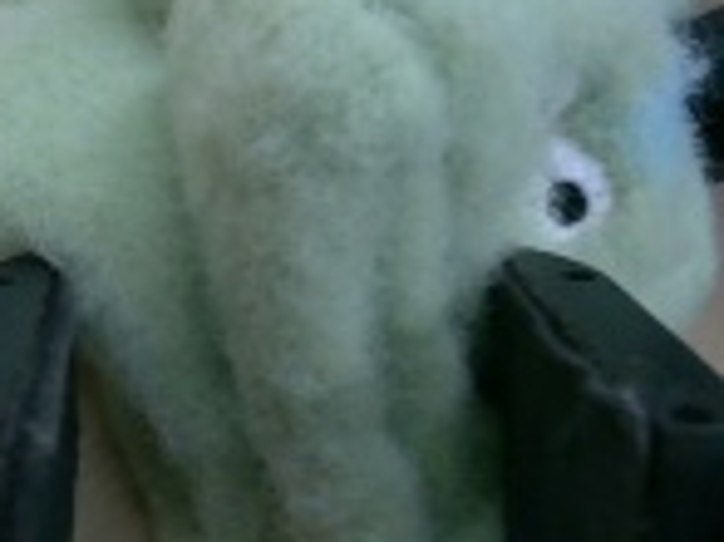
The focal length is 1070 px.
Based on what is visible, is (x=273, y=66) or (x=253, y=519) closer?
(x=273, y=66)

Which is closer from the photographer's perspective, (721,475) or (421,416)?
(721,475)

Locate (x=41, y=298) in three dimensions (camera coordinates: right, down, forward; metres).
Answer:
(-0.026, 0.002, 0.084)

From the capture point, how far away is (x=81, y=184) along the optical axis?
0.090 metres

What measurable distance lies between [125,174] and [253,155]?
1.4 cm

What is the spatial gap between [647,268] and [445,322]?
2.8 cm

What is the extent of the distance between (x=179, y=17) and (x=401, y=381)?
1.42 inches

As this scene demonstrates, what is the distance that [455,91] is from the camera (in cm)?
9.0

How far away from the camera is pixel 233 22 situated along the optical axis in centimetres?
8.5

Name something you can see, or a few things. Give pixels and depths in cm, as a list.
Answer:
- plush toy [307, 86]: 8.1 cm

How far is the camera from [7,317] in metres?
0.080

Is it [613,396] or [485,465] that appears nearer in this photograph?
[613,396]

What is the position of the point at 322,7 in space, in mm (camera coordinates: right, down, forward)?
(-3, -20, 83)

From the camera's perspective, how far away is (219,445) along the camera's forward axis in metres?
0.096

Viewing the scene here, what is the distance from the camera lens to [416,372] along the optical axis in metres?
0.091

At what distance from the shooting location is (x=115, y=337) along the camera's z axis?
91 mm

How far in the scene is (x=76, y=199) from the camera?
9.0cm

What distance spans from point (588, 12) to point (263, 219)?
4.1 centimetres
